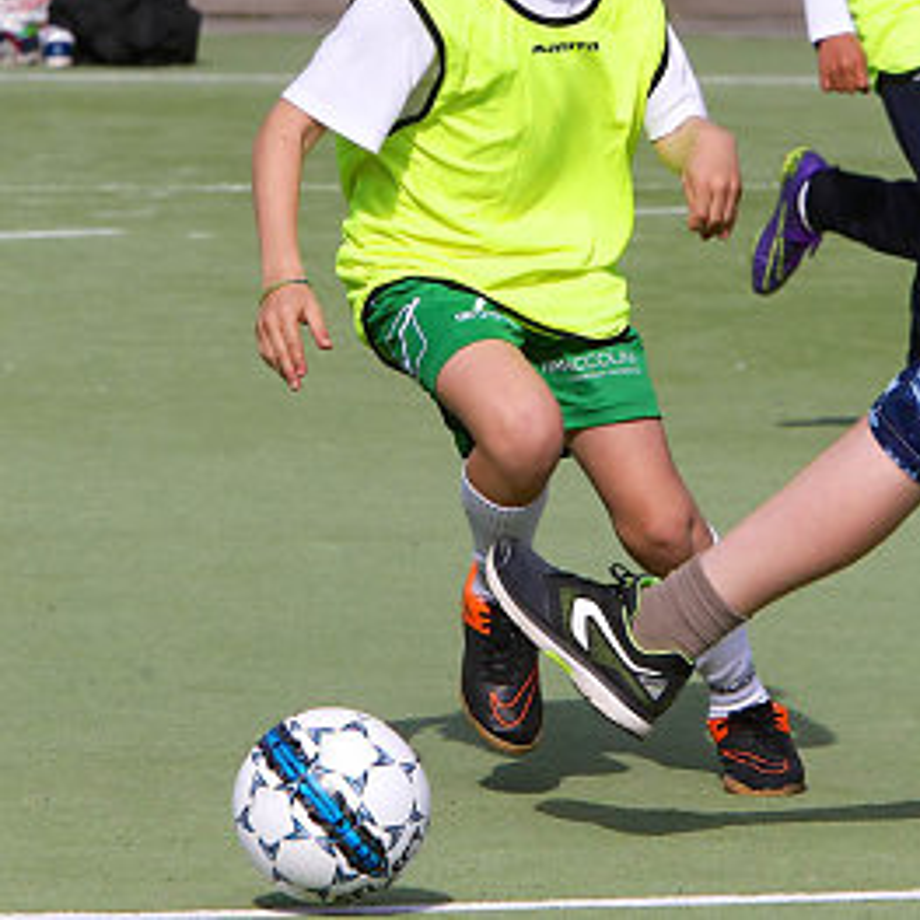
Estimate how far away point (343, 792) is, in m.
9.70
